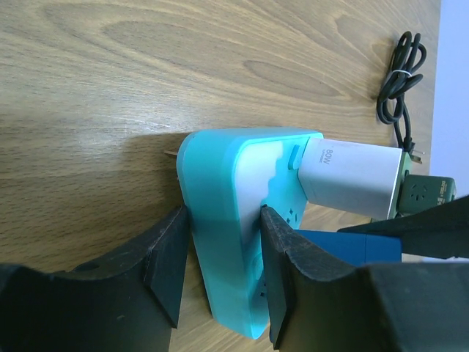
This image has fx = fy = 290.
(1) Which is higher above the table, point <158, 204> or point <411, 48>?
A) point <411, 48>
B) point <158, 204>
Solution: A
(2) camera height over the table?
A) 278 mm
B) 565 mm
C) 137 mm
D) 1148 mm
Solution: C
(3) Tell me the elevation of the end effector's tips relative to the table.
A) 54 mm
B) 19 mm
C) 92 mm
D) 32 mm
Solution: D
